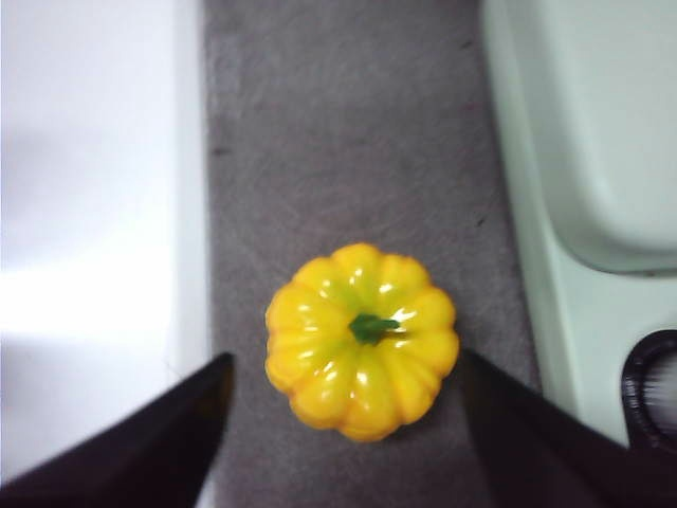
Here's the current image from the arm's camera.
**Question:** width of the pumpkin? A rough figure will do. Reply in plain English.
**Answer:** Around 7 centimeters, I'd say.

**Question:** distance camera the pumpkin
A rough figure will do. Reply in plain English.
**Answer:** Close to 18 centimeters.

